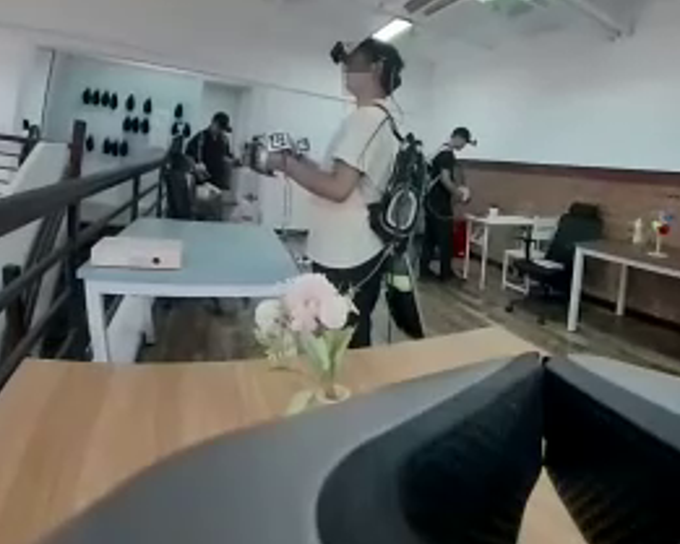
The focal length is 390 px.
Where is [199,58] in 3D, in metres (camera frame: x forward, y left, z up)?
(5.473, 2.207, 2.823)

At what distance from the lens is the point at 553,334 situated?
284.2 centimetres

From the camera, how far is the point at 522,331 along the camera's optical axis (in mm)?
2948

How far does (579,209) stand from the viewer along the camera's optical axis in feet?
10.921

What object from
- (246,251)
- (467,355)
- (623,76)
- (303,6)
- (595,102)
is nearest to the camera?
(467,355)

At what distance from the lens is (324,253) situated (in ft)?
5.068

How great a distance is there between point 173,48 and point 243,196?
7.637ft

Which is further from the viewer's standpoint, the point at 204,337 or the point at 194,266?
the point at 204,337

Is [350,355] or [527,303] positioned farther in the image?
[527,303]

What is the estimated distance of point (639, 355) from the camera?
2343mm

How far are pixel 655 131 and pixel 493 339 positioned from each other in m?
2.781

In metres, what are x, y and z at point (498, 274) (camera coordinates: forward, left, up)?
(4.386, -1.781, -0.084)

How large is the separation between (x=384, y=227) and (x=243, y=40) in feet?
17.458

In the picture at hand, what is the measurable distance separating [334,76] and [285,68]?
2.451ft

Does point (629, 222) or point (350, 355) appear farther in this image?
point (629, 222)

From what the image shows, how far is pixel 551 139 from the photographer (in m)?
3.581

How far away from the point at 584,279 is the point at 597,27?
2654 millimetres

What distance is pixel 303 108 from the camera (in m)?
5.893

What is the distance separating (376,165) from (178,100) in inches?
218.29

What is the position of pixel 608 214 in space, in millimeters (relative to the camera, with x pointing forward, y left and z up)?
(3052, -2428, 444)

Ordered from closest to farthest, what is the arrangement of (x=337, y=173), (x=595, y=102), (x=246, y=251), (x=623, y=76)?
(x=337, y=173) < (x=246, y=251) < (x=623, y=76) < (x=595, y=102)

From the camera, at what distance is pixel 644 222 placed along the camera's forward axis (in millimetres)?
2666

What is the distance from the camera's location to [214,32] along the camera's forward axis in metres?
5.356
